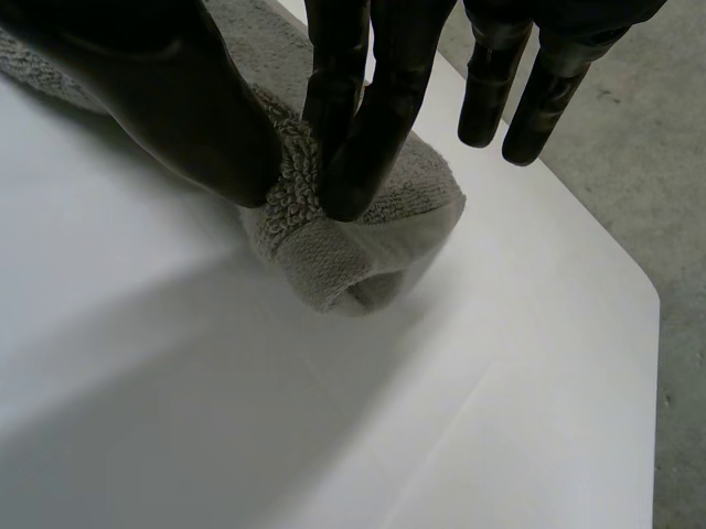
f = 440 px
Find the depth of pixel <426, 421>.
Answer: The depth of pixel <426, 421> is 8.1 in.
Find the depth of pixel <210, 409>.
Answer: The depth of pixel <210, 409> is 5.9 in.
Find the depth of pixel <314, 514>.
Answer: The depth of pixel <314, 514> is 6.0 in.
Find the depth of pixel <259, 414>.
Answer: The depth of pixel <259, 414> is 6.2 in.
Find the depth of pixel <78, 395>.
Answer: The depth of pixel <78, 395> is 5.1 in.
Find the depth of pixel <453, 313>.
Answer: The depth of pixel <453, 313> is 10.3 in.
